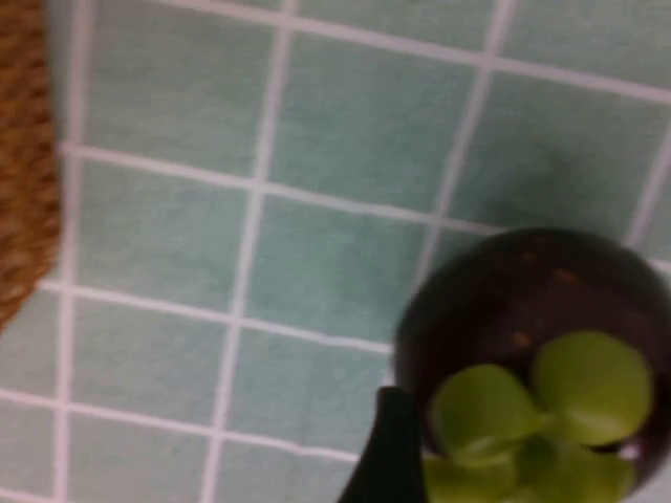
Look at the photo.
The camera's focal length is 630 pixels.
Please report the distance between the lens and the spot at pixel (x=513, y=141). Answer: That's 5.7 inches.
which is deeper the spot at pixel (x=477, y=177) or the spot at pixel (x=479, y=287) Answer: That would be the spot at pixel (x=477, y=177).
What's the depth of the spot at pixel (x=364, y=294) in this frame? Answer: Roughly 6.3 inches from the viewpoint.
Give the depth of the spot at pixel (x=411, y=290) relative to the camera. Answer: The spot at pixel (x=411, y=290) sits about 6.3 inches away.
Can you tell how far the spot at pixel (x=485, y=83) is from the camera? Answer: Depth: 5.5 inches.
